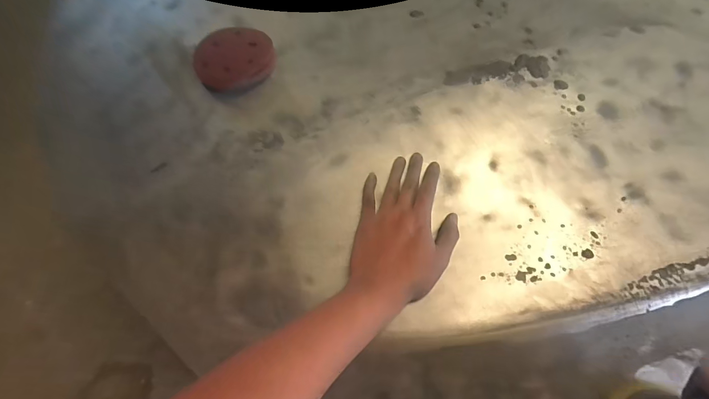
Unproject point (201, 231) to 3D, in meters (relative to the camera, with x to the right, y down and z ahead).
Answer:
(-0.205, 0.043, 0.458)

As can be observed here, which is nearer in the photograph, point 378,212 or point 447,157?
point 378,212

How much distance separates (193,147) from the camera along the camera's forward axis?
0.486 m

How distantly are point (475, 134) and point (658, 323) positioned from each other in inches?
11.58

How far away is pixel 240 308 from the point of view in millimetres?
424

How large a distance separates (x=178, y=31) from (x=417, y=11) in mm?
412

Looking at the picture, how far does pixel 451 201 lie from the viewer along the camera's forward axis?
1.419 ft

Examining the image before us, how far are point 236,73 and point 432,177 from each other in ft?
1.049

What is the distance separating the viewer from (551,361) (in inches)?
14.24

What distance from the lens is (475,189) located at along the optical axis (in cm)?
43.8

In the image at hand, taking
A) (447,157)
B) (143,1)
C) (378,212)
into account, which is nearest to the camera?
(378,212)

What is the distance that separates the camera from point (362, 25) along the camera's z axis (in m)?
0.558

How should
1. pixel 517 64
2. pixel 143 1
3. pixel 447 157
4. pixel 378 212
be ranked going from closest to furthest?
pixel 378 212 < pixel 447 157 < pixel 517 64 < pixel 143 1

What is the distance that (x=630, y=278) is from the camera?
14.97 inches

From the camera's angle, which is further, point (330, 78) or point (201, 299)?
point (330, 78)

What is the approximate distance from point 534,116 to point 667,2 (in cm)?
37.3

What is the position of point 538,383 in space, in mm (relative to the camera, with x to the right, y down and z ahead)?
(197, 197, 364)

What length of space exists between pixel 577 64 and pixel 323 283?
0.493 m

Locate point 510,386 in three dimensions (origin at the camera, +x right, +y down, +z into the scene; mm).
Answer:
(168, 201, 366)

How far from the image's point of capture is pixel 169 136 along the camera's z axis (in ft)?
1.639

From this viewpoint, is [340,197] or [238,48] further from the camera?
[238,48]

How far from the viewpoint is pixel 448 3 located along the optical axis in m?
0.578

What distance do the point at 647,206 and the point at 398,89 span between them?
1.150 ft
